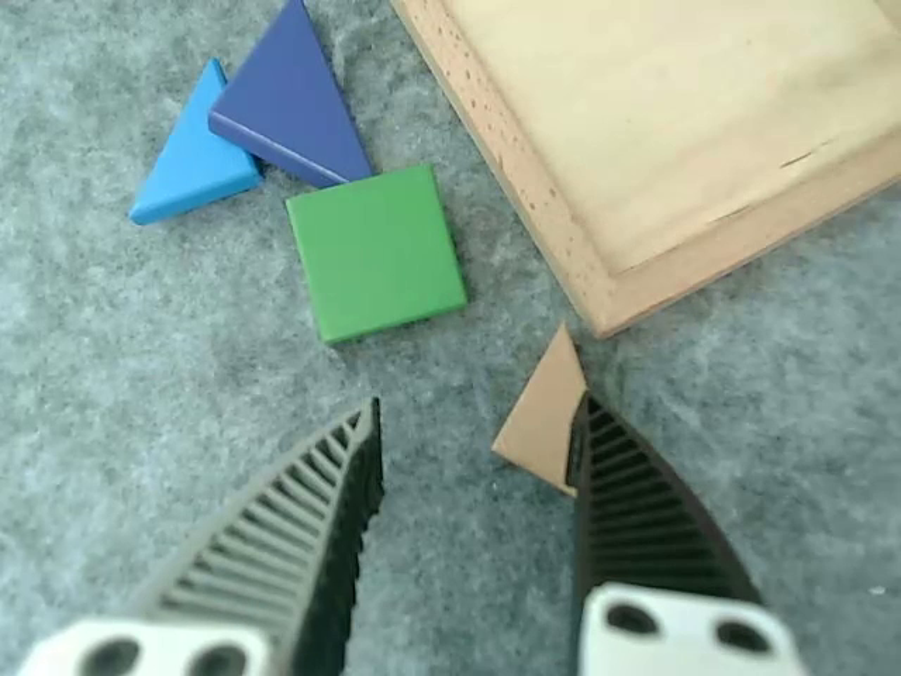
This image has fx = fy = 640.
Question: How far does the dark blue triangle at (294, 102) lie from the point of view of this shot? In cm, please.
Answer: 14.5

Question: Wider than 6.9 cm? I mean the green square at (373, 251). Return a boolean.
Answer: False

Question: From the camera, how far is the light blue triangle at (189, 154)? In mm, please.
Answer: 148

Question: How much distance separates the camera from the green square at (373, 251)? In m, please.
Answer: 0.131

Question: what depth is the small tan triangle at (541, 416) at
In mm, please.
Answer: 132

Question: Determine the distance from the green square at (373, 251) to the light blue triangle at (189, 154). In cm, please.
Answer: 5.3

